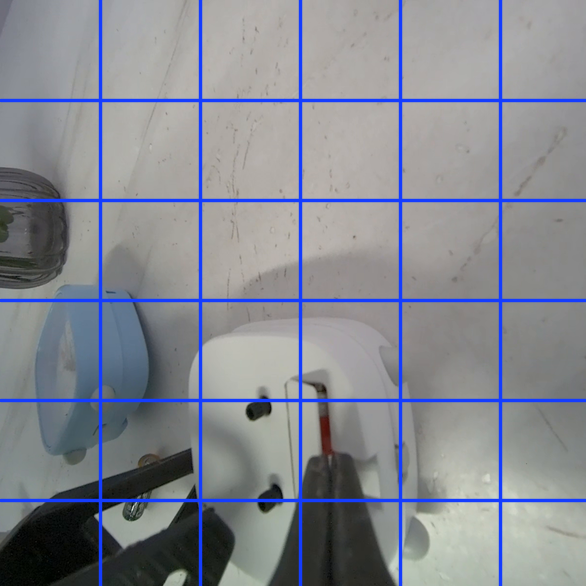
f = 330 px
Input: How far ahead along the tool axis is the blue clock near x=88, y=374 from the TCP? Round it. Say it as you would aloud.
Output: eight centimetres
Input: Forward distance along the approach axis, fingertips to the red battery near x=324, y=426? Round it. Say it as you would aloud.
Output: one centimetre
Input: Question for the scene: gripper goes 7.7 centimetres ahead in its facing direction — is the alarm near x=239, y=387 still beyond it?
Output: no
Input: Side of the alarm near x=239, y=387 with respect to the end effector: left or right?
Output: left
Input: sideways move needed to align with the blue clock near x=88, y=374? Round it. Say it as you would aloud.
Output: fourteen centimetres to the left
